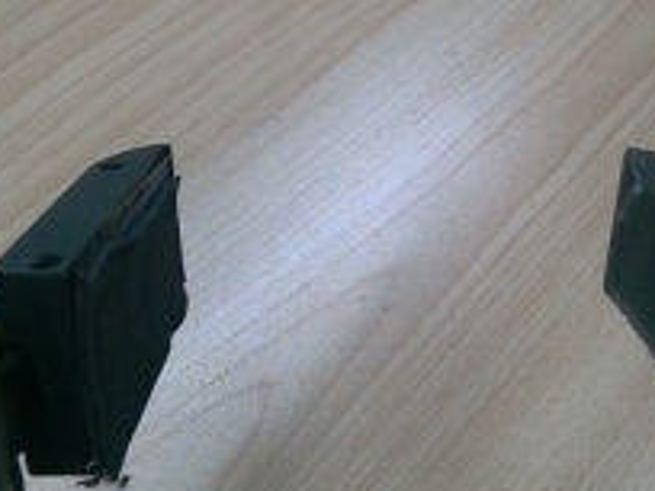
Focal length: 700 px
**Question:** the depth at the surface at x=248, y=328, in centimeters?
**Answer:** The camera is 16.1cm from the surface at x=248, y=328.

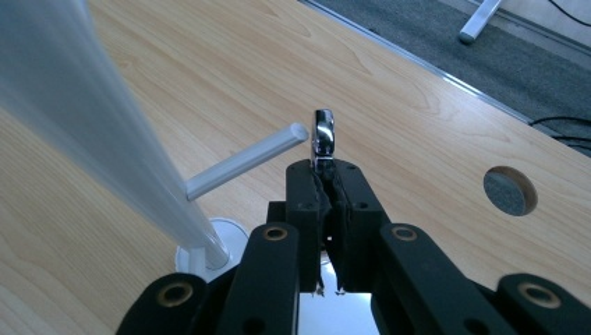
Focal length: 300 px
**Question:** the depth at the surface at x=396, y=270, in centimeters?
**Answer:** The camera is 6.2cm from the surface at x=396, y=270.

